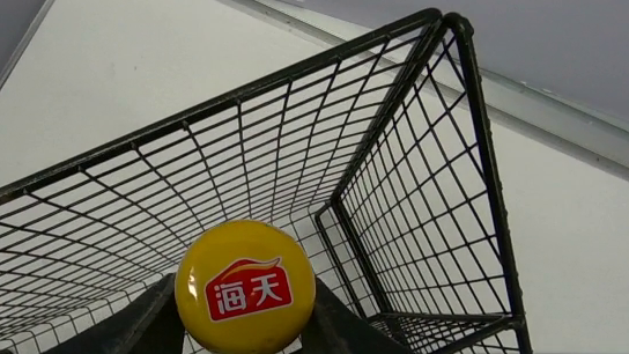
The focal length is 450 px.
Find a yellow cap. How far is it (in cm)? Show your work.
Location: (244, 278)
Opposite edges: (176, 289), (315, 289)
Span in pixels = 315 - 176 = 139 px
Physical span ~ 3.3 cm
Distance = focal length * physical span / span in pixels = 450 * 3.3 / 139 = 10.7 cm
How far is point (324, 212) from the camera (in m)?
0.336
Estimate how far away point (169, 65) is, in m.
0.365
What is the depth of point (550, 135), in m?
0.355
